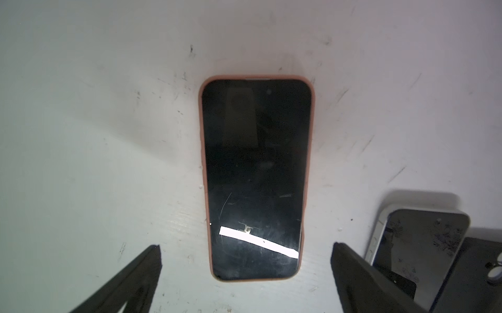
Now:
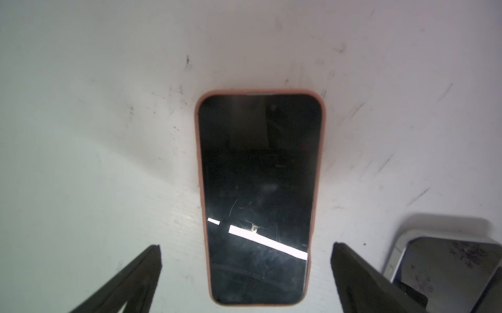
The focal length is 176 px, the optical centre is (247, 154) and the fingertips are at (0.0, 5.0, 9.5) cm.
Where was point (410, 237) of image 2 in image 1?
[391, 210]
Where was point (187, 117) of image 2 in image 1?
[191, 101]
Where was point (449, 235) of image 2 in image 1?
[424, 208]
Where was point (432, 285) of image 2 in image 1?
[413, 265]
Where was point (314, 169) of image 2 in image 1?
[305, 154]
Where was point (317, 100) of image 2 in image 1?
[307, 86]
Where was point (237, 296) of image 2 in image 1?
[236, 272]
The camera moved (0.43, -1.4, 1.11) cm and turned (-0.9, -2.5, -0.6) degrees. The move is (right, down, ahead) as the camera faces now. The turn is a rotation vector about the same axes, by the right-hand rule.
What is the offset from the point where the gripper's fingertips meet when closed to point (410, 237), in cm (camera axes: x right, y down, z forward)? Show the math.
Match in image 1: (391, 210)
Lens distortion: small
Corrected for the turn = (391, 210) rotated by (0.9, 2.5, 0.6) degrees = (403, 211)
Parallax in y = 211 - 237 = -26 px
Pixels from centre = 211 - 154 = 57 px
Depth = (focal length · move down - pixels from centre · move ahead) / parallax = (176 · (-1.4) - 57 · 1.11) / (-26) = (-246.4 - 63.27) / (-26) = -309.67 / (-26) = 11.9 cm
Right of the camera ≈ 11.0 cm
Down from the camera ≈ 5.3 cm
From the fingertips = (right, down, depth) - fingertips = (11.0, 5.3, 11.9) - (0.0, 5.0, 9.5) = (11.0, 0.3, 2.4) cm
Between the fingers? no
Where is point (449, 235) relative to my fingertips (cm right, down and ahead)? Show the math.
Match in image 1: (424, 208)
Lens distortion: small
Corrected for the turn = (424, 208) rotated by (0.9, 2.5, 0.6) degrees = (439, 209)
Parallax in y = 209 - 235 = -26 px
Pixels from centre = 209 - 154 = 55 px
Depth = (focal length · move down - pixels from centre · move ahead) / parallax = (176 · (-1.4) - 55 · 1.11) / (-26) = (-246.4 - 61.05) / (-26) = -307.45 / (-26) = 11.8 cm
Right of the camera ≈ 13.5 cm
Down from the camera ≈ 5.1 cm
From the fingertips = (right, down, depth) - fingertips = (13.5, 5.1, 11.8) - (0.0, 5.0, 9.5) = (13.5, 0.1, 2.3) cm
Between the fingers? no
